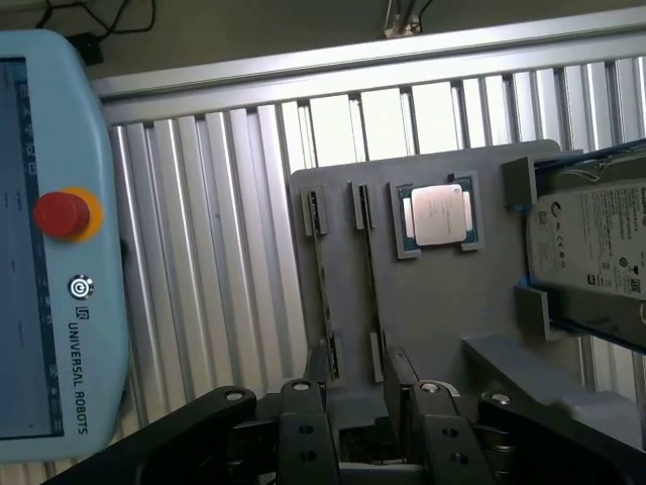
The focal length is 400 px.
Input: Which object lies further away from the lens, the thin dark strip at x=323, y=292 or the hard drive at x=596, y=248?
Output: the thin dark strip
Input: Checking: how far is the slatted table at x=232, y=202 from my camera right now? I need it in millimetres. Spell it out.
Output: three hundred eight millimetres
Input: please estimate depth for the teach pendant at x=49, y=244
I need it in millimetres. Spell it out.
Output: two hundred sixty-seven millimetres
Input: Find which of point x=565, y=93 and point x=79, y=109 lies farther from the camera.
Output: point x=565, y=93
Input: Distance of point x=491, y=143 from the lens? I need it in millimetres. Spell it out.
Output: three hundred seven millimetres
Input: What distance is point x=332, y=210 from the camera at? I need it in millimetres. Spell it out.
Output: three hundred two millimetres
